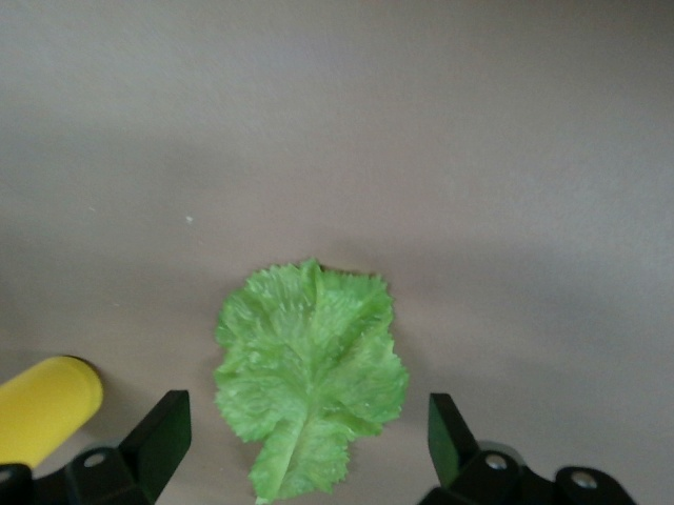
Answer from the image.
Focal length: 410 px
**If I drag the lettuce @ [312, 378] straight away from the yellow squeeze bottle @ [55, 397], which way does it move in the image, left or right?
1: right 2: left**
1

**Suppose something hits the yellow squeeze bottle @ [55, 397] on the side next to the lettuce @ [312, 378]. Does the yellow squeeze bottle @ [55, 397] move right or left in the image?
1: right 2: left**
2

